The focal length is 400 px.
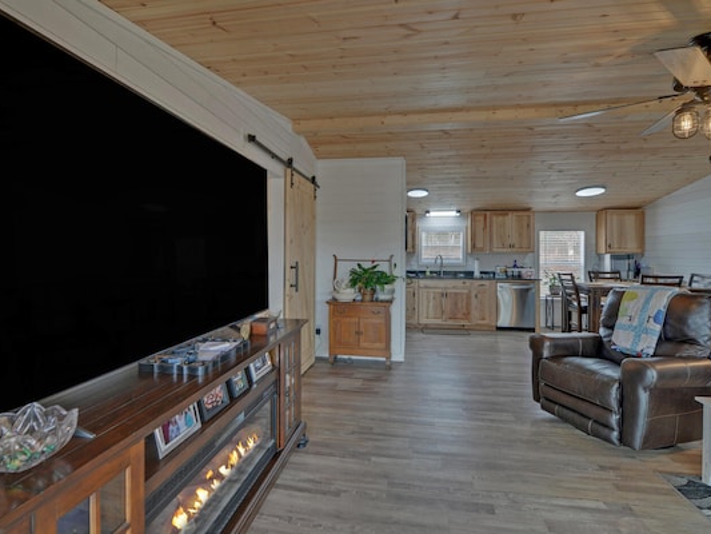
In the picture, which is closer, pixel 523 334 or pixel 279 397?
pixel 279 397

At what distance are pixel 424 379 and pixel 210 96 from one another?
3.22 metres

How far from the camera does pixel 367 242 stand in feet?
16.2

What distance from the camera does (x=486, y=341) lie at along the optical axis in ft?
20.0

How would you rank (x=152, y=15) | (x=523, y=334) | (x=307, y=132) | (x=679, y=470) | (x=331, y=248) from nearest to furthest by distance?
(x=152, y=15) < (x=679, y=470) < (x=307, y=132) < (x=331, y=248) < (x=523, y=334)

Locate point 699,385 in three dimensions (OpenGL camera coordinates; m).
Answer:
(2.17, -0.75, -2.61)

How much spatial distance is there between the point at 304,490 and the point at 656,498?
1857 millimetres

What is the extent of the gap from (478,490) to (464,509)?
0.66 ft

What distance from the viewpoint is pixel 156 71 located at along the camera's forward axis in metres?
2.15

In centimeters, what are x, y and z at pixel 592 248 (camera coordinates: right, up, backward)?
(431, 33, -746)

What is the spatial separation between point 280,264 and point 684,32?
330cm

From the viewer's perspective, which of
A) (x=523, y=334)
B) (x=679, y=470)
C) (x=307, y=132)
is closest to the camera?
(x=679, y=470)

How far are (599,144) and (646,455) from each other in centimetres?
327

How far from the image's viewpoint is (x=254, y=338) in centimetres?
231

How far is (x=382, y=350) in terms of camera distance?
458cm

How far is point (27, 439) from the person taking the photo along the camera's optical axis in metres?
0.86

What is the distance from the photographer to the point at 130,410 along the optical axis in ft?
3.98

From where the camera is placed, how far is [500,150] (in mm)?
4663

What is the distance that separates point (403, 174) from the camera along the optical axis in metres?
4.89

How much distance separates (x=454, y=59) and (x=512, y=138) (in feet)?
6.33

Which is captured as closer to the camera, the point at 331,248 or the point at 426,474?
the point at 426,474

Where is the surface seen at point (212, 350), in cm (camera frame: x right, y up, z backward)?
(-64, -38, -179)

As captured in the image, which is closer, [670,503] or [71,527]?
[71,527]
